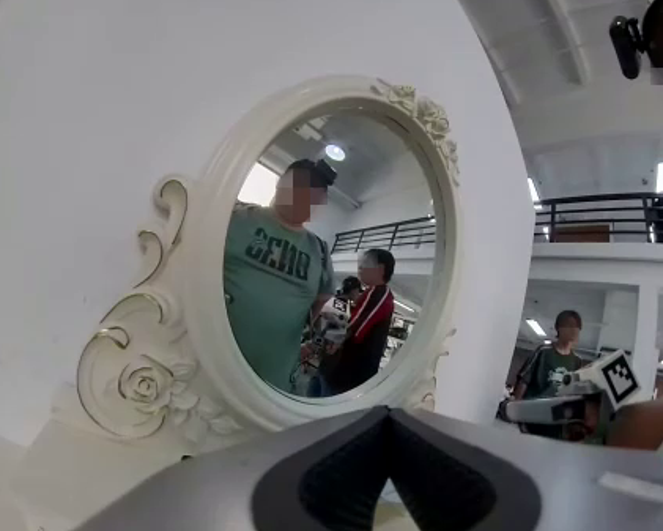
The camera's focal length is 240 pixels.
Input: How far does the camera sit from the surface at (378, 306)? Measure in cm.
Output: approximately 46.3 centimetres
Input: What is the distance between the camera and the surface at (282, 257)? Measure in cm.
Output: approximately 36.7 centimetres
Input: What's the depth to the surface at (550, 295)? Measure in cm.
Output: approximately 276.7 centimetres
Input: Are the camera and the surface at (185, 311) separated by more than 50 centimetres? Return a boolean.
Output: false
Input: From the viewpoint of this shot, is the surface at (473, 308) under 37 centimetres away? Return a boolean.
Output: false
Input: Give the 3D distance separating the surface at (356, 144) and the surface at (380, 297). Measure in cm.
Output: approximately 30.3 centimetres
